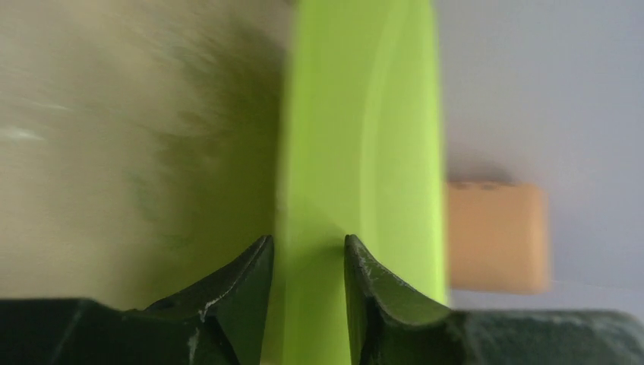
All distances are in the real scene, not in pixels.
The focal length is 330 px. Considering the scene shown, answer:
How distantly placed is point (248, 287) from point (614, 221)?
87.7cm

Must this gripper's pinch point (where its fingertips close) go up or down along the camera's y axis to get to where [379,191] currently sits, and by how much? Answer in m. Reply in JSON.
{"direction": "up", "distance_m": 0.021}

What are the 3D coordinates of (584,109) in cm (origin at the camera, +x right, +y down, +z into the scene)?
(43.2, -12.8, 54.1)

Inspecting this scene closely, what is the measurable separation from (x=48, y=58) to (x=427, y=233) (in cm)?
22.2

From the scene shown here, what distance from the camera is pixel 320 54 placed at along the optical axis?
0.167m

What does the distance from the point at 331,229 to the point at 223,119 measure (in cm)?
17.2

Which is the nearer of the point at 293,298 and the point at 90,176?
the point at 293,298

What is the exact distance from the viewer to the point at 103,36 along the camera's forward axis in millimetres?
200

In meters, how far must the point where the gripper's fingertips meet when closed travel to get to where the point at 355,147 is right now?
0.049

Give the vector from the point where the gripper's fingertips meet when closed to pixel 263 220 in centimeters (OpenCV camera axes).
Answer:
(-5.3, 0.9, 16.4)

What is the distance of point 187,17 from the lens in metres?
0.248

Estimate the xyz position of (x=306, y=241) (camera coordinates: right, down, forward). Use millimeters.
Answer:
(-9, 25, 147)

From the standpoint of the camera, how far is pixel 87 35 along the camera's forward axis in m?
0.193

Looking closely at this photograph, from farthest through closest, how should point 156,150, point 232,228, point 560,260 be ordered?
point 560,260 → point 232,228 → point 156,150

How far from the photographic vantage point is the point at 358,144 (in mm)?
160

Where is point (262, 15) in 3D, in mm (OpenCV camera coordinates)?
(-62, -165, 315)

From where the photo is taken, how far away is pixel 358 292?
9.3cm

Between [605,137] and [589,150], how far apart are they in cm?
3.5

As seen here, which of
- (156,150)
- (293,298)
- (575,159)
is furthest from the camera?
(575,159)

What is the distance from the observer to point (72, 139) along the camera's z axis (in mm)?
186

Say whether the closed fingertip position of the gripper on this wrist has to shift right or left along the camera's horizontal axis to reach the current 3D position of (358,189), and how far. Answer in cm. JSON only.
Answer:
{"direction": "right", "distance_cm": 2.2}

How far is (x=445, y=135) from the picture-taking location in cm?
67.0

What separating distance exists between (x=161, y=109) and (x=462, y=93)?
20.62 inches

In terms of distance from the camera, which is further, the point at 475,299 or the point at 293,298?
the point at 475,299

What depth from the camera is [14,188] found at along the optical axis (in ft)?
0.542

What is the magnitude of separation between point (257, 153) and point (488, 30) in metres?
0.422

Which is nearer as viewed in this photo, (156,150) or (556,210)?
(156,150)
